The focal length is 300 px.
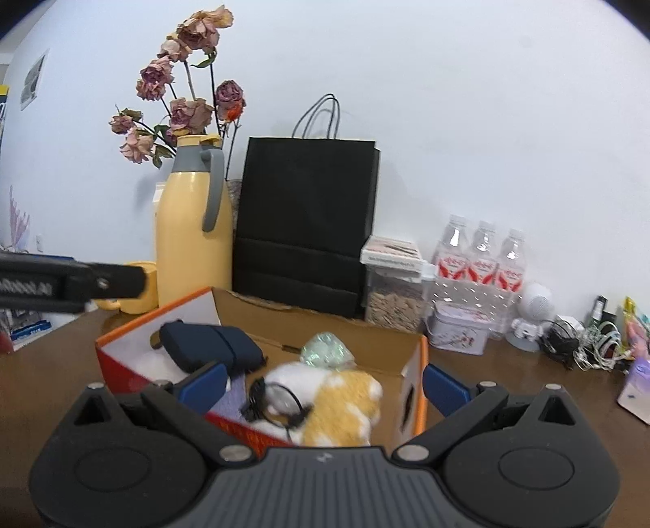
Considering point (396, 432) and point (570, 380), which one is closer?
point (396, 432)

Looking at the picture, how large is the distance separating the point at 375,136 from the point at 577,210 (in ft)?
1.550

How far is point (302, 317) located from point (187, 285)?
202 mm

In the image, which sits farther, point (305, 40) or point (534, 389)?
point (305, 40)

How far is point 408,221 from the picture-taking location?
0.586 meters

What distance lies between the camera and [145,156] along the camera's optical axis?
487mm

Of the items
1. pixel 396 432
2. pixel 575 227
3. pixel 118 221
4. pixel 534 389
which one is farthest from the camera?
pixel 118 221

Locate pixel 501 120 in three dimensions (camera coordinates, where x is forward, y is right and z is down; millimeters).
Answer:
(467, 360, -353)

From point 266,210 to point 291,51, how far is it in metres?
0.404

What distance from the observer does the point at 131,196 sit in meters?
0.758

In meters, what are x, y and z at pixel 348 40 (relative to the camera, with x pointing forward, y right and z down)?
(0.492, 0.051, -0.557)

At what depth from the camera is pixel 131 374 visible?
0.760 feet

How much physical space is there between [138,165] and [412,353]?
0.886m

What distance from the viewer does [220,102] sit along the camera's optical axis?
42.2 centimetres

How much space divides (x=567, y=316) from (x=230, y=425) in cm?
71.4

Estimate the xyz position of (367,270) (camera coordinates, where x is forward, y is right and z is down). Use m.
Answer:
(0.541, 0.076, -0.040)

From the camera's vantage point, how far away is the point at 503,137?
0.477m

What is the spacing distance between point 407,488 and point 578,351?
0.673 metres

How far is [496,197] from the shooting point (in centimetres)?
51.9

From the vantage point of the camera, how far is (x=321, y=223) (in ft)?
1.707

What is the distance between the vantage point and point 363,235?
0.498 meters

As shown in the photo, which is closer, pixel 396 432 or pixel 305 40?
pixel 396 432

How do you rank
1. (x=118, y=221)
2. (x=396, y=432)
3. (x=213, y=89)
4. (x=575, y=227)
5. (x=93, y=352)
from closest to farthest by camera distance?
(x=396, y=432) < (x=93, y=352) < (x=575, y=227) < (x=213, y=89) < (x=118, y=221)
